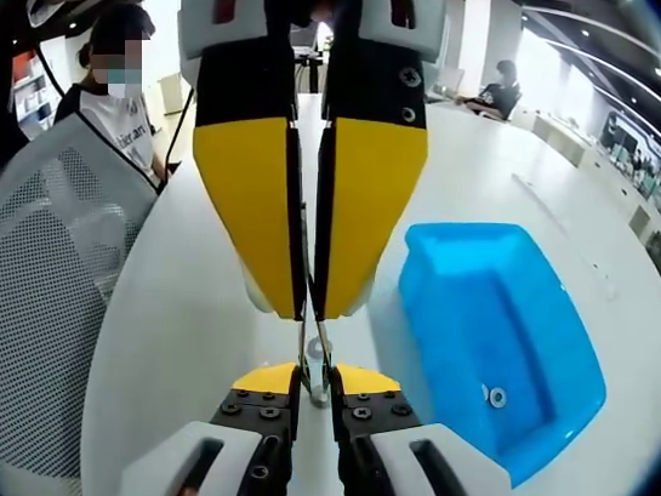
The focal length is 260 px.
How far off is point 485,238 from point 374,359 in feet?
0.409

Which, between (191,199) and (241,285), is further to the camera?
(191,199)

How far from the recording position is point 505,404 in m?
0.121

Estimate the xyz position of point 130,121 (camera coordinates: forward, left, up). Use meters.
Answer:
(0.542, 0.613, 0.396)

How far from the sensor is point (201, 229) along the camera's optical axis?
22.5 centimetres

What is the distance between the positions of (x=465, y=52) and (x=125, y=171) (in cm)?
437.5

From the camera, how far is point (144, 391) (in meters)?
0.115

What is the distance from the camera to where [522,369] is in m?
0.138

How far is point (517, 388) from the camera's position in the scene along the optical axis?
128 mm

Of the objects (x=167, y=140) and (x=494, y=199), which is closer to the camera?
(x=494, y=199)

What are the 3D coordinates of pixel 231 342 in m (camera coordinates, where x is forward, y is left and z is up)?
(0.151, 0.065, -0.062)

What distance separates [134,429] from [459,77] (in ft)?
12.934

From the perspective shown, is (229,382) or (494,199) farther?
(494,199)

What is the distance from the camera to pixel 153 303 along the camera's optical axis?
6.41 inches

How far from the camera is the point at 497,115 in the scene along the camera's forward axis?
1.568 m

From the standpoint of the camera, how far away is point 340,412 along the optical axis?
72 millimetres

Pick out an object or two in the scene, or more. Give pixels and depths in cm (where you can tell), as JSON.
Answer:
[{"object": "mesh office chair", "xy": [24, 319]}, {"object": "blue container", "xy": [510, 298], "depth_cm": 18.1}]

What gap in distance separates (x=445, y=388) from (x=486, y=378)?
2.00 inches
